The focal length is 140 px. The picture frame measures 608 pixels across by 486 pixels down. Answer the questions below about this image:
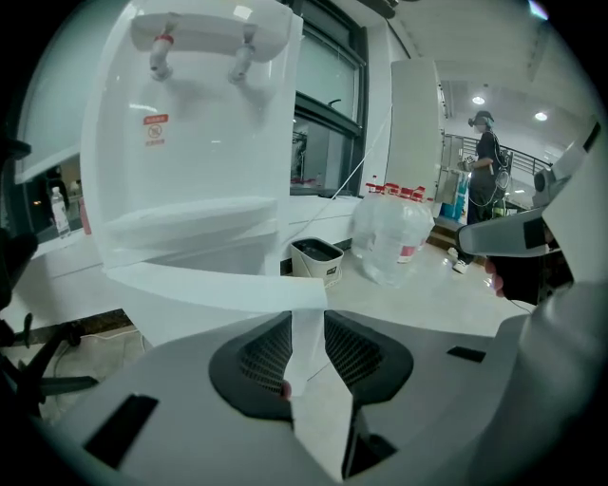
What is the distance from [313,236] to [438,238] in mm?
1509

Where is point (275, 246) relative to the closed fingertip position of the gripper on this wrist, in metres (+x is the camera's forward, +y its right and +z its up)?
(0.189, -0.069, 0.046)

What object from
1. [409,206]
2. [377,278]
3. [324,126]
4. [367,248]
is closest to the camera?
[409,206]

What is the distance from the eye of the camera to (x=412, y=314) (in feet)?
1.732

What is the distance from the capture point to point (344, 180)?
1.414m

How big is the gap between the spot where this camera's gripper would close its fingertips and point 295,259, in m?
0.546

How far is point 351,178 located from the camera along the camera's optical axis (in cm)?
135.3

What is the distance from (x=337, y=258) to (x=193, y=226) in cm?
51.9

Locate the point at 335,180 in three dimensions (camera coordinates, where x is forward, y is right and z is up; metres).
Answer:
(1.451, 0.334, 0.669)

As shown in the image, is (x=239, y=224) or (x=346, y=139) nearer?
(x=239, y=224)

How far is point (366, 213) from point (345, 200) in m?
0.210

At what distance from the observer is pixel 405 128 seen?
0.857 metres

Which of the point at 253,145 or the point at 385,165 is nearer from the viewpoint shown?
the point at 253,145

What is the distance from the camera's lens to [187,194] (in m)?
0.159

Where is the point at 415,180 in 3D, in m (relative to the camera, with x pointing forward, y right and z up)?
(0.941, 0.901, 0.506)

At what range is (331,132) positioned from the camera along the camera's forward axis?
111.3 centimetres

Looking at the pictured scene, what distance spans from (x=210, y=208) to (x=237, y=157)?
9.2cm

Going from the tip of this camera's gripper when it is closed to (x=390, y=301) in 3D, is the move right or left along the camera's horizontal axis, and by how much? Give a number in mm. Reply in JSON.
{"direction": "right", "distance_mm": 408}

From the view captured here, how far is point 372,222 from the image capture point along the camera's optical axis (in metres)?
0.750

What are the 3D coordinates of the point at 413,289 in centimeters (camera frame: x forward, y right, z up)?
(68.3, 62.2, -26.5)

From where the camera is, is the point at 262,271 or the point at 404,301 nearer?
the point at 262,271

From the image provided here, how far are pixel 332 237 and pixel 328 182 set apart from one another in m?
0.790

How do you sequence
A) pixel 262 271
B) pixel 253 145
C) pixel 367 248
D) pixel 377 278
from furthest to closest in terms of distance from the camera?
pixel 367 248 → pixel 377 278 → pixel 262 271 → pixel 253 145

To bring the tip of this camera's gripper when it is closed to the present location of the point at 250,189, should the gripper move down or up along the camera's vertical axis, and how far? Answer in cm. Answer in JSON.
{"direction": "up", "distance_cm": 13.9}

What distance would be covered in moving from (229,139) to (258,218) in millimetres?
127

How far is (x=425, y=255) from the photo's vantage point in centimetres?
107.8

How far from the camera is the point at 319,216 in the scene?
0.773 metres
